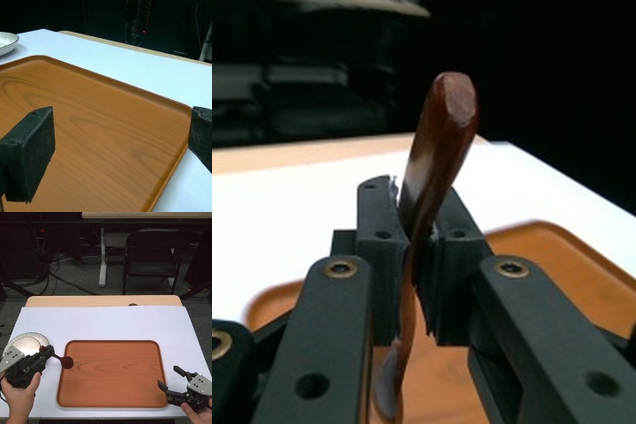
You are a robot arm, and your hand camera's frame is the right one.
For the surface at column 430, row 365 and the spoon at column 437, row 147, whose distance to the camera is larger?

The surface at column 430, row 365.

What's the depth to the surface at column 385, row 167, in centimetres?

54.5 cm.

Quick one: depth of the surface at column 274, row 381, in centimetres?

4.8 cm.

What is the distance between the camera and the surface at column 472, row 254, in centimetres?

8.4 cm.

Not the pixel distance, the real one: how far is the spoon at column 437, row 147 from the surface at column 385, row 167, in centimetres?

47.6 cm.

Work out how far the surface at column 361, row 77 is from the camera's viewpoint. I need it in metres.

1.567 m.

